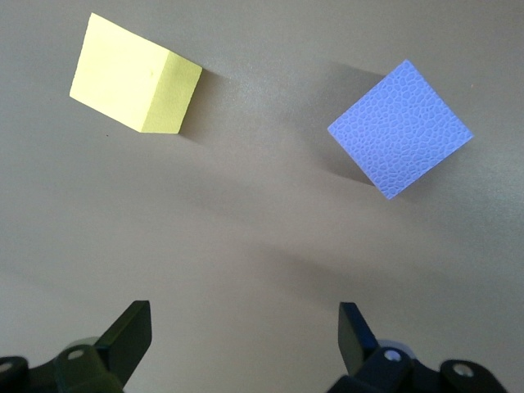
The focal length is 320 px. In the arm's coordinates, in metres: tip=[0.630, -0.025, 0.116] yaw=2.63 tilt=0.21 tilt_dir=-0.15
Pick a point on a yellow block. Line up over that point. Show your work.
Yellow block: pixel (132, 79)
Where the gripper would land: (279, 248)
Gap right in the picture ≈ -0.091 m
Gap up in the picture ≈ 0.136 m
Picture right, in the arm's axes = (cos(yaw), sin(yaw)) = (cos(2.63), sin(2.63)) = (-0.872, 0.490)
Picture up, in the arm's axes = (-sin(yaw), cos(yaw)) = (-0.490, -0.872)
Move = gap right × picture right + gap up × picture up = -0.091 × (-0.872, 0.490) + 0.136 × (-0.490, -0.872) = (0.013, -0.163) m
Goal = tip + move = (0.630, -0.025) + (0.013, -0.163) = (0.643, -0.188) m
Length of the move = √(0.013² + (-0.163)²) = 0.164 m
Lined up already (within 0.02 m)? 0.164 ≥ 0.02, so no
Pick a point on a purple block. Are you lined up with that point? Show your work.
Purple block: pixel (401, 130)
Where the gripper would land: (279, 248)
Gap right in the picture ≈ 0.084 m
Gap up in the picture ≈ 0.097 m
Picture right, in the arm's axes = (cos(yaw), sin(yaw)) = (cos(2.63), sin(2.63)) = (-0.872, 0.490)
Picture up, in the arm's axes = (-sin(yaw), cos(yaw)) = (-0.490, -0.872)
Move = gap right × picture right + gap up × picture up = 0.084 × (-0.872, 0.490) + 0.097 × (-0.490, -0.872) = (-0.121, -0.043) m
Goal = tip + move = (0.630, -0.025) + (-0.121, -0.043) = (0.509, -0.068) m
Length of the move = √((-0.121)² + (-0.043)²) = 0.128 m
Lined up (within 0.02 m)? 0.128 ≥ 0.02, so no
